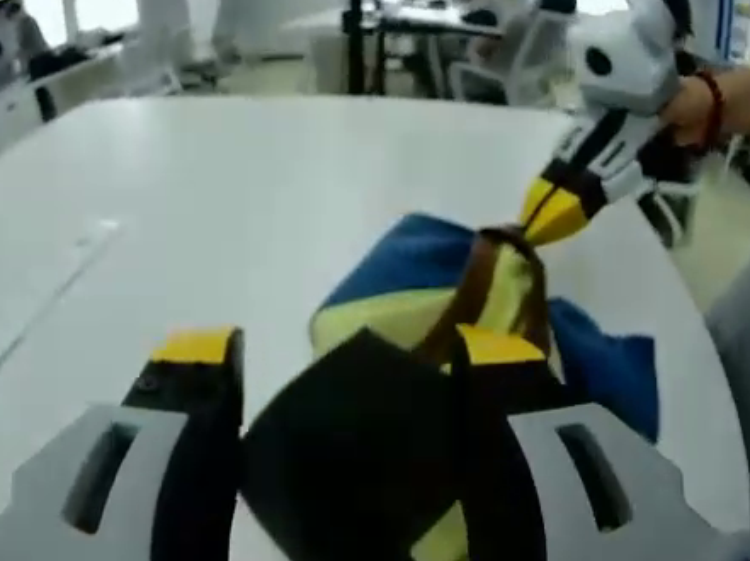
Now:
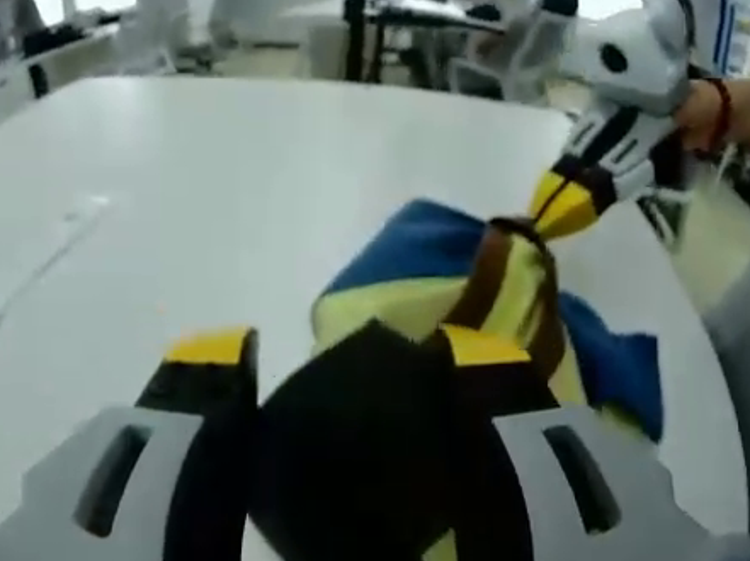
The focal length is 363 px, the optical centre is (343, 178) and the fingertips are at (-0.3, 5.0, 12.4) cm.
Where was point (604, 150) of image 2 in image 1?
[593, 154]
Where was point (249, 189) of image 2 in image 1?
[252, 208]
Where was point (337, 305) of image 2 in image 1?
[335, 317]
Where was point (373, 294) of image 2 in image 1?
[368, 307]
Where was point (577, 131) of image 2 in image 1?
[566, 136]
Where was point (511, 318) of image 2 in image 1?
[498, 328]
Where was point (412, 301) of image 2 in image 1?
[403, 312]
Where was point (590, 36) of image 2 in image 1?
[578, 40]
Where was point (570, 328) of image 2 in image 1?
[557, 335]
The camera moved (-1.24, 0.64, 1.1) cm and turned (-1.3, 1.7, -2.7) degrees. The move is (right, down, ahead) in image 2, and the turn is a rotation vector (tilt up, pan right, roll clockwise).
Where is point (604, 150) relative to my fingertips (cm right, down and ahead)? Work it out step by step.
Same point in image 1: (593, 154)
Lens distortion: too large to triangulate
Depth by eye ≈ 20.8 cm
Right of the camera ≈ 18.6 cm
Down from the camera ≈ -2.0 cm
Offset = (right, down, depth) − fingertips = (18.6, -2.0, 20.8) − (-0.3, 5.0, 12.4) = (18.9, -7.0, 8.4) cm
Would the fingertips close on that exact spot? no
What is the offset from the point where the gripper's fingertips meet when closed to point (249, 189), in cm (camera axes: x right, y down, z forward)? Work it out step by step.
Same point in image 1: (252, 208)
Lens distortion: small
Without the rotation = (252, 208) rotated by (1.3, -1.7, 2.7) degrees = (239, 195)
Shift in x = 239 − 249 = -10 px
Pixels from centre = 239 − 343 = -104 px
Depth = (focal length × move right − pixels from centre × move ahead) / shift = (363 × (-1.24) − (-104) × 1.1) / (-10) = (-450.12 − (-114.4)) / (-10) = -335.72 / (-10) = 33.6 cm
Right of the camera ≈ -8.9 cm
Down from the camera ≈ 1.0 cm
Offset = (right, down, depth) − fingertips = (-8.9, 1.0, 33.6) − (-0.3, 5.0, 12.4) = (-8.6, -4.0, 21.2) cm
Would the fingertips close on that exact spot? no
